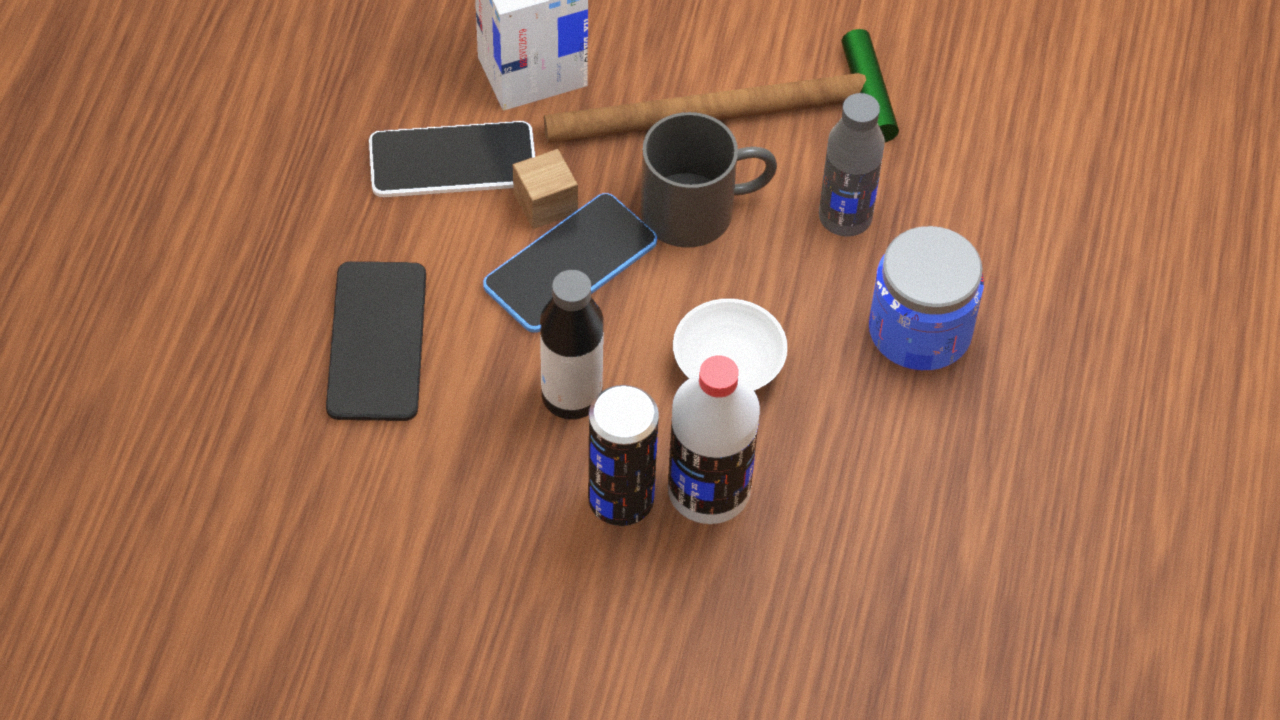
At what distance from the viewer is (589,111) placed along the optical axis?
7.571 feet

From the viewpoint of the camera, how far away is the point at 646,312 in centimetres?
222.2

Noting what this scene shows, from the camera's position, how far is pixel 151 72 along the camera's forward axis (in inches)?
92.64

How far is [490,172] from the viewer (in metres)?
2.290

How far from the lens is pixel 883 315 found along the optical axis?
7.086 feet

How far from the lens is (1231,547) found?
211.0 centimetres

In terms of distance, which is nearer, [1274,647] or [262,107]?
[1274,647]

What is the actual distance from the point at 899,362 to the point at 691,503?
229 mm

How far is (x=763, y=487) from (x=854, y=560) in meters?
0.097

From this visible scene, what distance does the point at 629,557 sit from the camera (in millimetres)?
2093

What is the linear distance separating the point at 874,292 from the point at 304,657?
55.1cm

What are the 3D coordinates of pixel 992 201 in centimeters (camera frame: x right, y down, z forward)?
(30.6, -13.8, 229.5)

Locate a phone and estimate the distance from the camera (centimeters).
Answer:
[570, 245], 224.9 centimeters

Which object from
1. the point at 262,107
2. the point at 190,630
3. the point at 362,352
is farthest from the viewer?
the point at 262,107

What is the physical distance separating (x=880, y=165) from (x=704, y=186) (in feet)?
0.492

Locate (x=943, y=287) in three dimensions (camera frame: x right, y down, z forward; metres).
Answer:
(0.244, -0.058, 2.126)

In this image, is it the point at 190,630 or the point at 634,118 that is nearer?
the point at 190,630

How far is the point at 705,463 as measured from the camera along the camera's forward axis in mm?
2035
